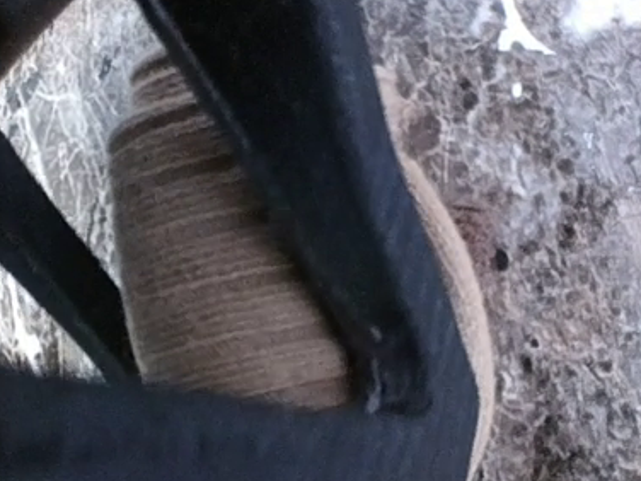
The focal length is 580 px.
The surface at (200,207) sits 6.2 centimeters from the camera.
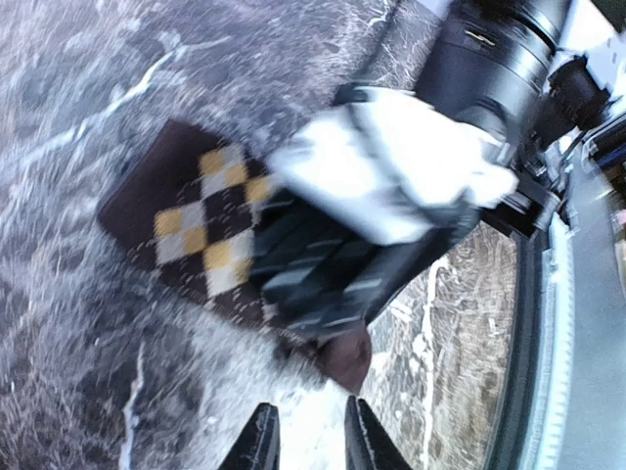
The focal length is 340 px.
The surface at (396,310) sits 19.8 centimeters from the camera.
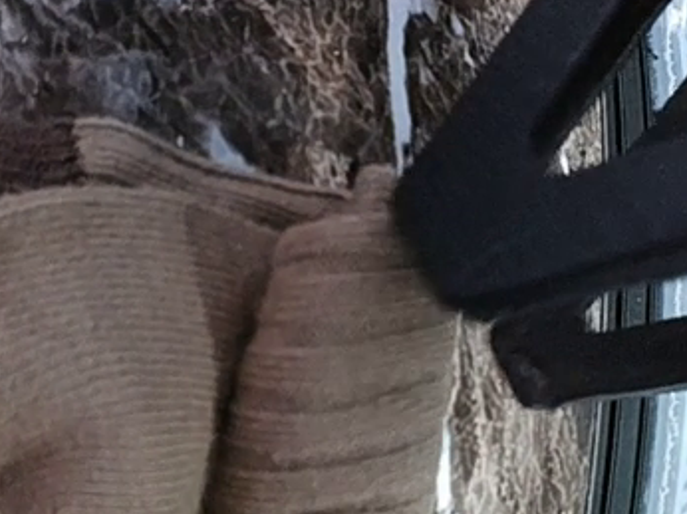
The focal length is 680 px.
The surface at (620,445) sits 20.3 centimeters from the camera.
